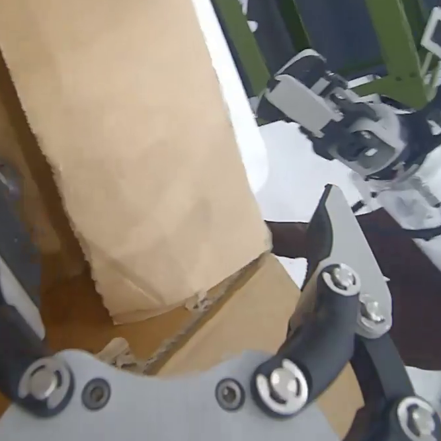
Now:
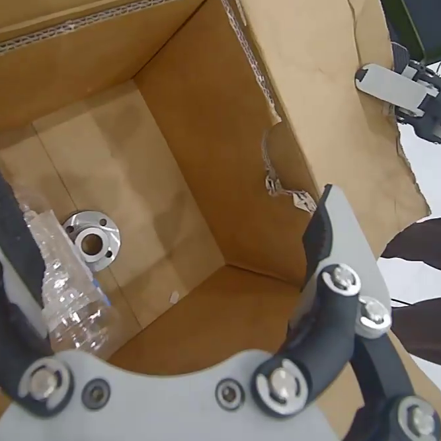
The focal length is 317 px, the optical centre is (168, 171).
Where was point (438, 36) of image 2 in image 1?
[333, 59]
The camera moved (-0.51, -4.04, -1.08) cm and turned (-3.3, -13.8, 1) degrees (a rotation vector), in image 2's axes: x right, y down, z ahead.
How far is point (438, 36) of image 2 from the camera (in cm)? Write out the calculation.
Match in image 1: (333, 59)
Lens distortion: too large to triangulate
Estimated depth ≈ 90.2 cm
